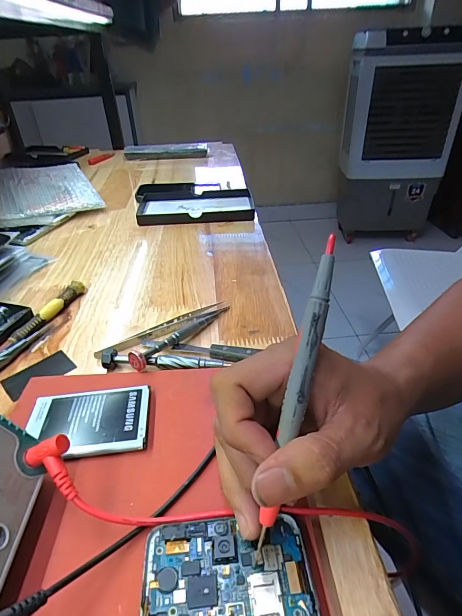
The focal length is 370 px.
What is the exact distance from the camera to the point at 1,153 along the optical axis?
0.90 m

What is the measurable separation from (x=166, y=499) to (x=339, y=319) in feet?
4.72

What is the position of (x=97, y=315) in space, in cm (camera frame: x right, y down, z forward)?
(-13.3, 0.8, 37.3)

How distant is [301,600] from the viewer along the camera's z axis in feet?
0.54

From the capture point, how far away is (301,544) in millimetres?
186

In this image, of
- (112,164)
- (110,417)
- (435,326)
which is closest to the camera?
(110,417)

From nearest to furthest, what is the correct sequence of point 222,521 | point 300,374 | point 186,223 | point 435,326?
1. point 300,374
2. point 222,521
3. point 435,326
4. point 186,223

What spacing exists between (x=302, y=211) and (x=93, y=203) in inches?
85.45

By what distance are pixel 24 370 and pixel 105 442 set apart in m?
0.13

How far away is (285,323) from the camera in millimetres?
356

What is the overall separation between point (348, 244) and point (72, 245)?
2092 mm

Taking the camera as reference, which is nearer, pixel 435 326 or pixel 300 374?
pixel 300 374

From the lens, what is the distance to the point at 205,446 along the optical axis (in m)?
0.24

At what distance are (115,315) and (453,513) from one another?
39.4 cm

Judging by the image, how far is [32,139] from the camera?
2022mm

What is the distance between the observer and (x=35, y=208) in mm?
574

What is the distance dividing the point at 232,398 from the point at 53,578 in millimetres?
125

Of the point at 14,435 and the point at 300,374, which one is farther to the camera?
the point at 14,435

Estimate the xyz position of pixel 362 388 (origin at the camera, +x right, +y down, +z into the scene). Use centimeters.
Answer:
(6.8, 4.2, 19.3)

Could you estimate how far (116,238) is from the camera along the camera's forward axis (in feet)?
1.72

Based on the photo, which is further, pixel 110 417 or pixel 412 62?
pixel 412 62

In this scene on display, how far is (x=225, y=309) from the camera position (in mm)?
371

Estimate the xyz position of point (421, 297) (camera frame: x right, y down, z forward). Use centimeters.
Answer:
(60.2, -3.2, 118.1)
